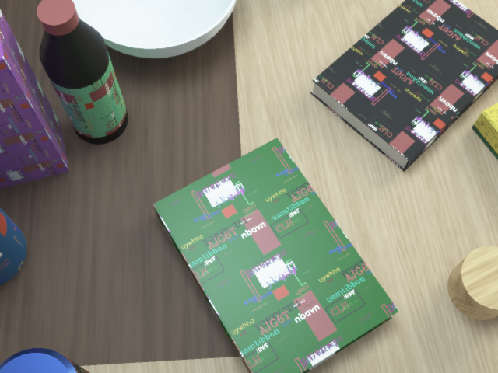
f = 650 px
Q: What is the depth value of the book at pixel [273, 263]?
Options: 30 cm | 58 cm
A: 58 cm
Q: How far is the bottle at pixel [81, 73] from where the picture was taken?
Options: 54 cm | 25 cm | 11 cm
A: 54 cm
Q: Is pixel [405, 351] or is pixel [12, 10] the farther one from the camera?
Options: pixel [405, 351] | pixel [12, 10]
A: pixel [12, 10]
Q: i need the depth for pixel [439, 119]
Options: 134 cm | 64 cm | 31 cm
A: 64 cm
Q: From the viewpoint of this shot, is pixel [477, 125] under 45 cm away?
Options: No | Yes
A: No
